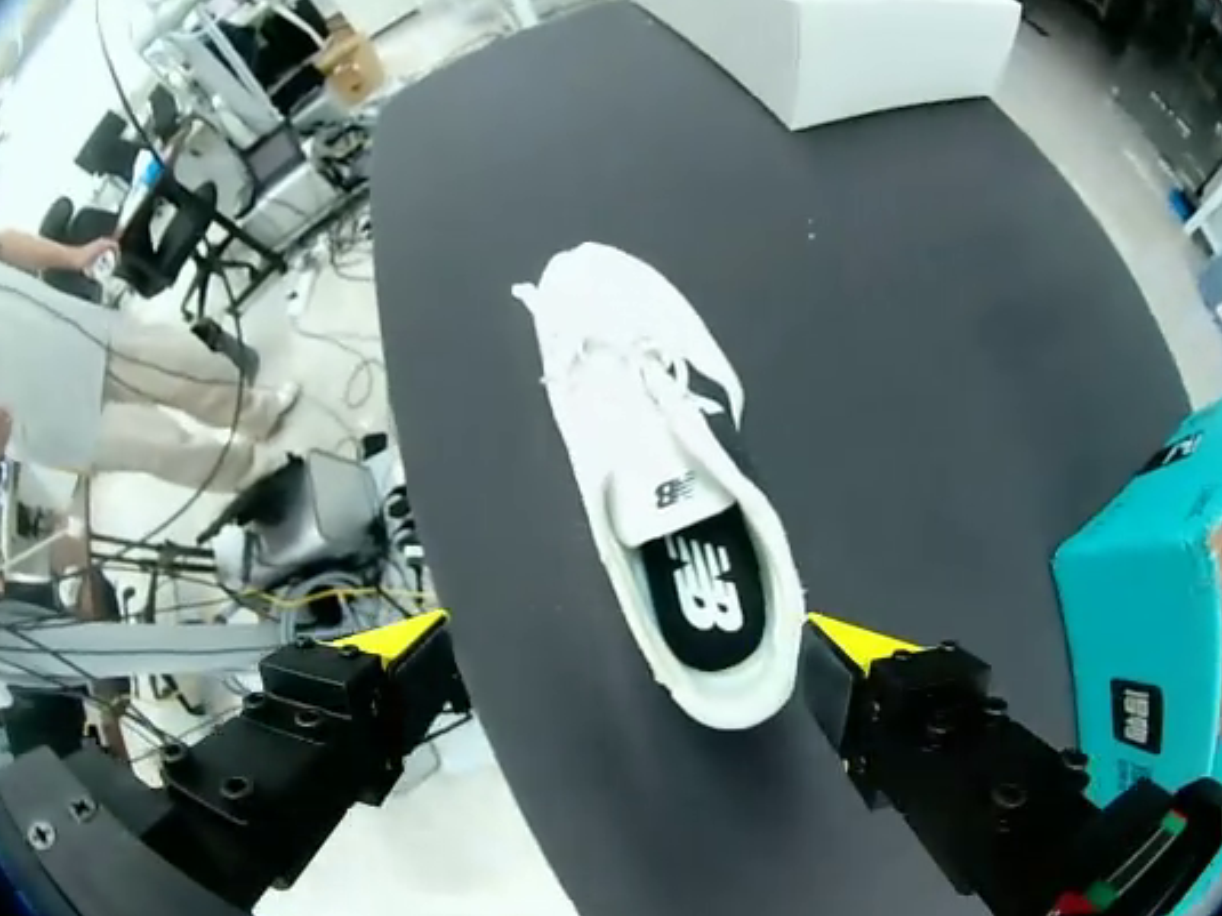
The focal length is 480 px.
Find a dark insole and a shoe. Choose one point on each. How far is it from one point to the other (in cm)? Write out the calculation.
Dark insole: at (704, 576), depth ≈ 21.8 cm
Shoe: at (642, 387), depth ≈ 22.1 cm
Offset across the image ≈ 9.3 cm
Depth offset = 22.1 - 21.8 = 0.3 cm
Total distance = sqrt(offset across the image^2 + depth offset^2) = sqrt(9.3^2 + 0.3^2) = 9.3 cm
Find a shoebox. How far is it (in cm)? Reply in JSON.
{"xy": [832, 60], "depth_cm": 26.8}
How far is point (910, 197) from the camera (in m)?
0.32
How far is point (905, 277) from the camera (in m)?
0.30
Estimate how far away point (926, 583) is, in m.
0.26
